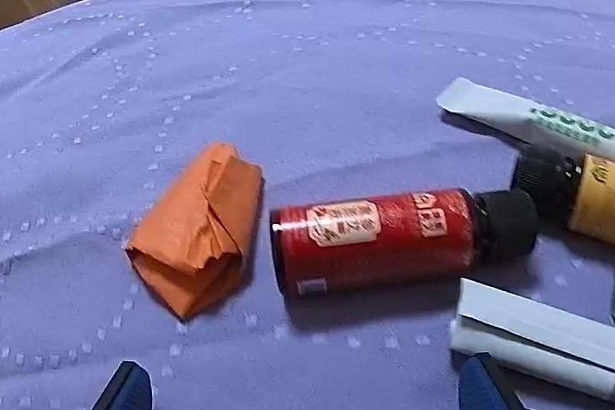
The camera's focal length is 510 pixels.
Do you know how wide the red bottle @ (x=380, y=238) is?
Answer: 23 mm
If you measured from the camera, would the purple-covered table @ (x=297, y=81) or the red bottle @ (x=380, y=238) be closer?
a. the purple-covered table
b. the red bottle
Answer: b. the red bottle
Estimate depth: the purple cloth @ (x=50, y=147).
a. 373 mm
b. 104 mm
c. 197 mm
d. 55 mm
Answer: c. 197 mm
